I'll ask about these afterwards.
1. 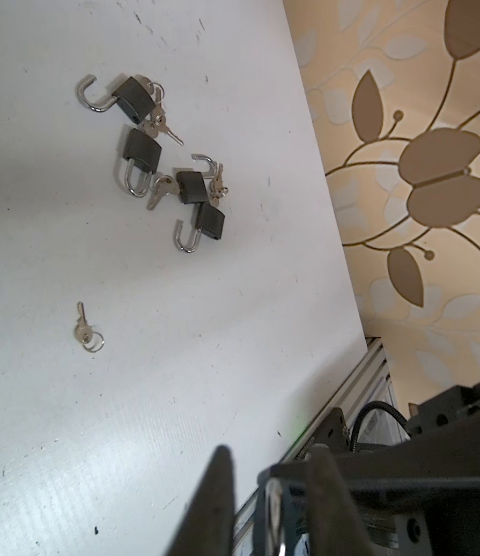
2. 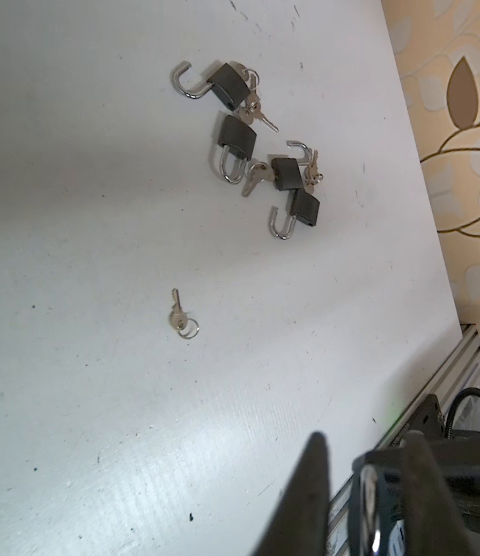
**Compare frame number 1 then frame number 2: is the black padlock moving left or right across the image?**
right

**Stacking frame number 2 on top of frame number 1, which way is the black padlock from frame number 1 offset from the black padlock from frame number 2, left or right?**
left

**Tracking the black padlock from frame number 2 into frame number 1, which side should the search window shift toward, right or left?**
left

